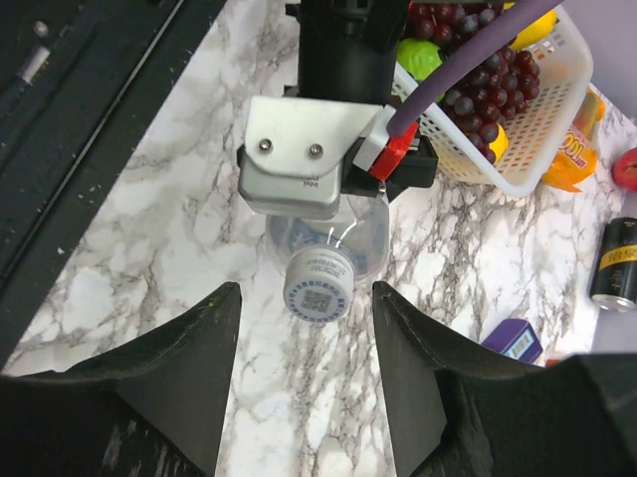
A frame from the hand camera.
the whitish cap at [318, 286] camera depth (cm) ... 15.9
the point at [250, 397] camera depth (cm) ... 39.6
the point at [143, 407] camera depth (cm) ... 7.0
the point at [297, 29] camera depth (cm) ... 45.1
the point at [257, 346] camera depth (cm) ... 40.3
